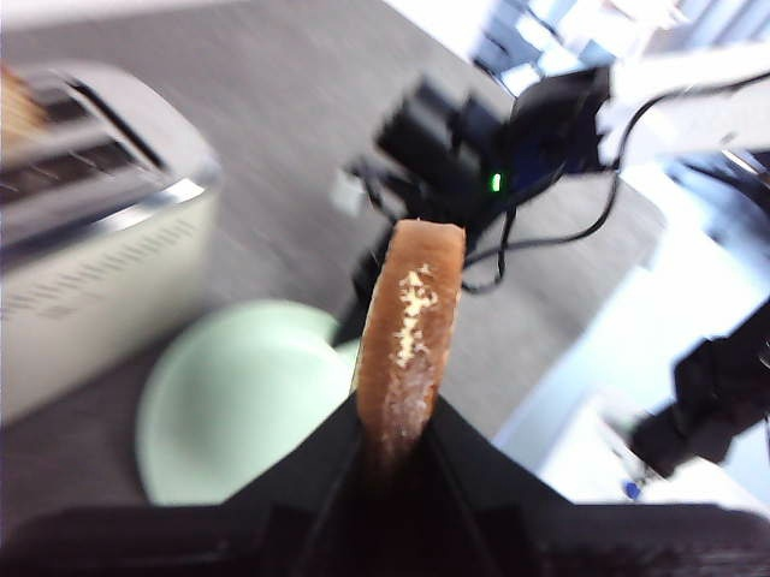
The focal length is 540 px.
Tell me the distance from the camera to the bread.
9.9 cm

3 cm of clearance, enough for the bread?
Yes

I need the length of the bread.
5.4 cm

